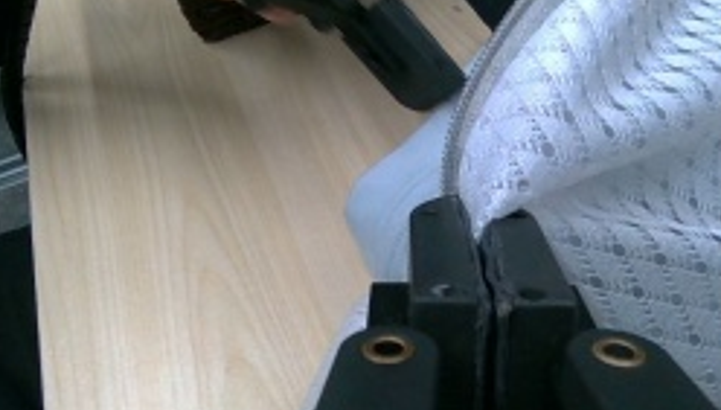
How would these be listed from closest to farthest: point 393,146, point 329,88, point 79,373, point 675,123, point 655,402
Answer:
point 655,402 → point 675,123 → point 79,373 → point 393,146 → point 329,88

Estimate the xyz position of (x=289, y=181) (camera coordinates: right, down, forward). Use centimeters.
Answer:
(-3.1, -1.0, 28.3)

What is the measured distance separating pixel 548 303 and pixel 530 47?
6.1 centimetres

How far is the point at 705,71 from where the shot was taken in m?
0.113

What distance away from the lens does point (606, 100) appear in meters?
0.108

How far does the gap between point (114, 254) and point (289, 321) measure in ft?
0.286

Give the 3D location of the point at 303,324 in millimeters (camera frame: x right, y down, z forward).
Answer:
(-20, 44, 237)

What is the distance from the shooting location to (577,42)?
4.41 inches

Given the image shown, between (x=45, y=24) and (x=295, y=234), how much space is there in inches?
9.51

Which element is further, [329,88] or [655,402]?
[329,88]

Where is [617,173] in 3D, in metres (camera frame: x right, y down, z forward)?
(0.047, -0.006, 0.112)

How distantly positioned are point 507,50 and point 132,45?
0.977 ft

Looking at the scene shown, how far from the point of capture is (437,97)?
8.01 inches

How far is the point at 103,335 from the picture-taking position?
25.0 centimetres

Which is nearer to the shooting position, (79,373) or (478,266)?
(478,266)

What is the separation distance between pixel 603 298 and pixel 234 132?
8.93 inches

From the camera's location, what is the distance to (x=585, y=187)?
113 millimetres

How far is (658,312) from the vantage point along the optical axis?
11.4 cm

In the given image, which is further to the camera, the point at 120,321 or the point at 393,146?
the point at 393,146

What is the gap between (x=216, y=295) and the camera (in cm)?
25.3

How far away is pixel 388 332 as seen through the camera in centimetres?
7.3

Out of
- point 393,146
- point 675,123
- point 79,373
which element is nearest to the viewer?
point 675,123

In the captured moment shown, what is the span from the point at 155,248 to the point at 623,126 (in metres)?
0.215
